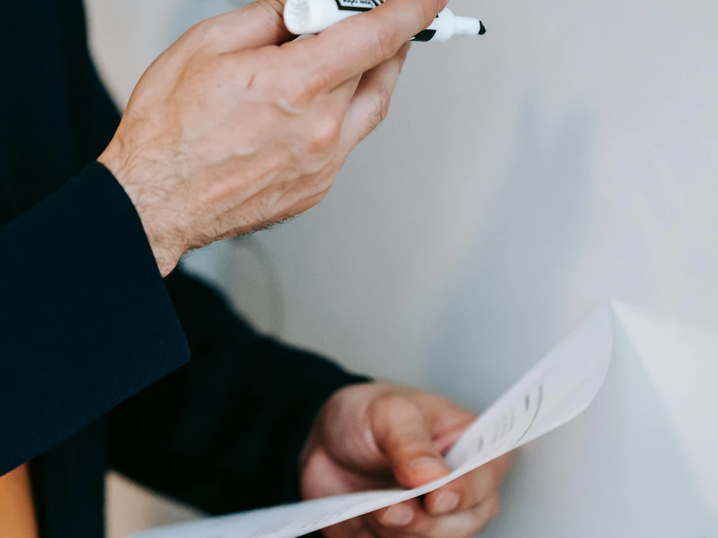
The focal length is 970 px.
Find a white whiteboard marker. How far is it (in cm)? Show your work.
Position in the image: (339, 7)
Edges: (285, 9), (484, 28)
Size in the image = √((484 - 285)² + (28 - 9)²) = 200 px
True size ≈ 11.5 cm
Depth = focal length × true size / size in the image = 970 × 11.5 / 200 = 55.8 cm
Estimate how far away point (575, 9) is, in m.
0.664
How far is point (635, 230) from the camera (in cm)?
63.9
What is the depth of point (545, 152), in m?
0.690
